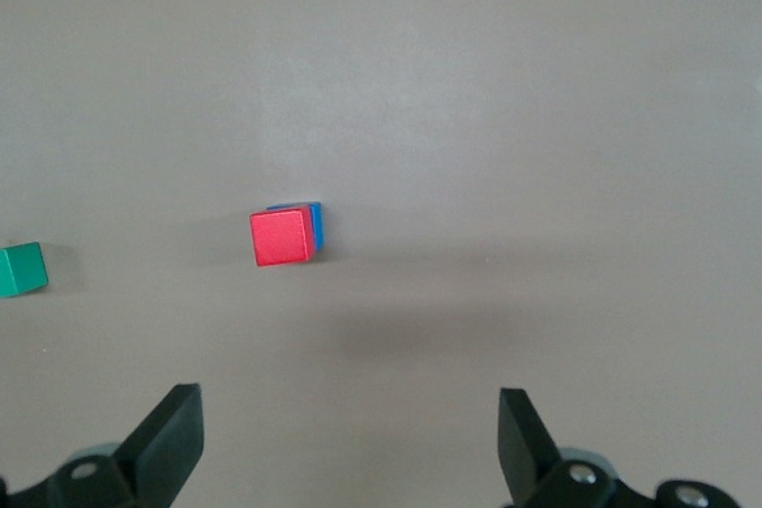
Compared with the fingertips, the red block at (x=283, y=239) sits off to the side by 8.2 centimeters to the left.
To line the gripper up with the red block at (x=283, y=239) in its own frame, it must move 0.2 centimeters up.
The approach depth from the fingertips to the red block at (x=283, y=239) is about 30.5 centimeters.
